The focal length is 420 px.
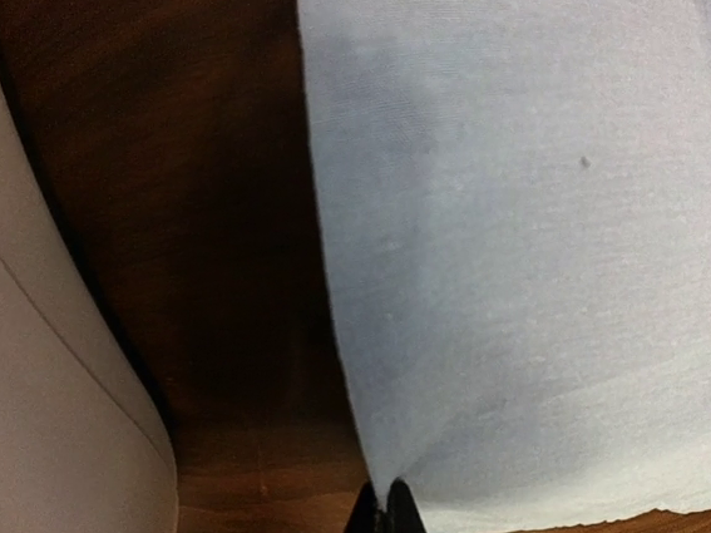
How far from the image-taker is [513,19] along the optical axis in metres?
0.072

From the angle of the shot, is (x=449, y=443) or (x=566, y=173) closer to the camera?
(x=566, y=173)

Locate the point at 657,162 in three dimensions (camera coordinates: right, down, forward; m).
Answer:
(0.068, -0.024, 0.077)

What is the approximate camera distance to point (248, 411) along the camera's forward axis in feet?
0.367

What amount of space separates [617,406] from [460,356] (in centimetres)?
4.9

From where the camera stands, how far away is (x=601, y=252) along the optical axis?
0.085m

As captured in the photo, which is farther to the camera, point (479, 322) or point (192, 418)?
point (192, 418)

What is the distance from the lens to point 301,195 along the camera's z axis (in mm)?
90

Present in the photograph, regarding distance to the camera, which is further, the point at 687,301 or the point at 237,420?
the point at 237,420

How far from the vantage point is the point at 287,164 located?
8.9 cm

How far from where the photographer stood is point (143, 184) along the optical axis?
94 mm

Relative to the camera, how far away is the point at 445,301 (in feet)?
0.304

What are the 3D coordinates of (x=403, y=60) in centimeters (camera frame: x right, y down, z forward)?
(0.9, -4.2, 7.8)

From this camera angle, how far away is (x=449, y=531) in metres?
0.116

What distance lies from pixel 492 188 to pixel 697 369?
3.23 inches

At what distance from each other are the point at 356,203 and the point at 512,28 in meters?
0.050

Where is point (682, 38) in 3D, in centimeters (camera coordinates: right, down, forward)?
(7.3, -5.3, 6.6)

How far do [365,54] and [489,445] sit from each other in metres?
0.101

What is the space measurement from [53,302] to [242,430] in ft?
0.210

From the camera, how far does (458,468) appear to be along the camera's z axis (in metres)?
0.106

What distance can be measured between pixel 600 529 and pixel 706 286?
97mm
